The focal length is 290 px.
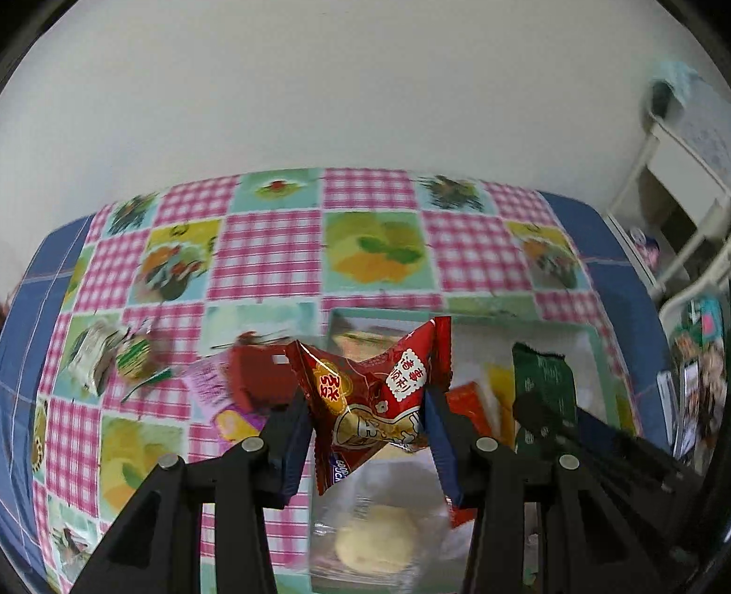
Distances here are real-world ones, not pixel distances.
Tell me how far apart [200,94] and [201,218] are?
0.178 metres

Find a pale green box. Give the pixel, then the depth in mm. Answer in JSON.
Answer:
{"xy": [462, 321], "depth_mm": 253}

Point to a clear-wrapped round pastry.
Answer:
(377, 539)

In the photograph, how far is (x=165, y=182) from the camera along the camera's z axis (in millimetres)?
350

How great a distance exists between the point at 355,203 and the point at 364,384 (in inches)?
11.43

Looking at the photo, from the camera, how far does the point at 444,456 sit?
7.9 centimetres

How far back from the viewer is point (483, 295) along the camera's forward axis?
0.296 m

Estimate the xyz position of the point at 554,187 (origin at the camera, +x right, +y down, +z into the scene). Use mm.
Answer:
(355, -214, 434)

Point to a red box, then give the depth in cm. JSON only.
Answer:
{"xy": [260, 379], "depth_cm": 18.6}

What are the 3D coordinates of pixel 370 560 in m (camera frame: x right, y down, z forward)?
(0.003, 0.163, 0.124)

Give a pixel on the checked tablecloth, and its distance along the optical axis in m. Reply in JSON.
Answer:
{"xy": [274, 257], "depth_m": 0.301}

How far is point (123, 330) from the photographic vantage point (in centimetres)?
24.1

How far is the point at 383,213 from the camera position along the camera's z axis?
34.6 cm

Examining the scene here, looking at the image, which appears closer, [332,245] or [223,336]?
[223,336]

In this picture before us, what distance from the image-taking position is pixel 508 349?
0.259 m

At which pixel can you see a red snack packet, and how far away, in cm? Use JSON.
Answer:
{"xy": [375, 398], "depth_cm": 10.7}

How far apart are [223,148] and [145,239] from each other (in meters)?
0.167

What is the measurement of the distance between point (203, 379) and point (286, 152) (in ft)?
1.037

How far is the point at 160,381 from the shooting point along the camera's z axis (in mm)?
219

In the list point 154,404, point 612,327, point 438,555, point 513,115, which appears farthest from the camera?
point 513,115

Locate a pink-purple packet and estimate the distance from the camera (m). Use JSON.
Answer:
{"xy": [218, 398], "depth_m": 0.186}

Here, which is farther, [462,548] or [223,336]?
[223,336]

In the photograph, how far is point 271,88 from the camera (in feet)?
0.934
